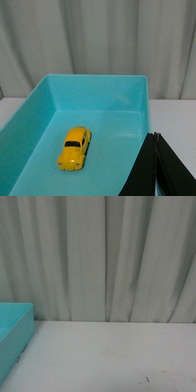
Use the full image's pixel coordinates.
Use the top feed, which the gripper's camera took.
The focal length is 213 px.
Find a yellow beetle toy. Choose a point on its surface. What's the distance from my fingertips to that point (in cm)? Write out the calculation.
Where the fingertips would meet: pixel (149, 134), depth ≈ 10.2 cm
Yellow beetle toy: pixel (74, 147), depth ≈ 38.8 cm
Ahead = object depth − fingertip depth = 38.8 − 10.2 = 28.6 cm
Right of the fingertips ≈ -11.1 cm
Down from the fingertips ≈ 8.5 cm
Total distance = √(ahead² + right² + down²) = √(28.6² + (-11.1)² + 8.5²) = 31.8 cm
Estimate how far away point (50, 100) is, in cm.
51.2
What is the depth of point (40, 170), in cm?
38.7
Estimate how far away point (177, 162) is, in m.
0.08
